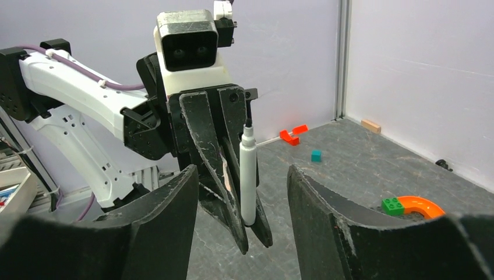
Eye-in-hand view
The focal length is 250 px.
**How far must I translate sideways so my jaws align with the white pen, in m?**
Right by 0.004 meters.

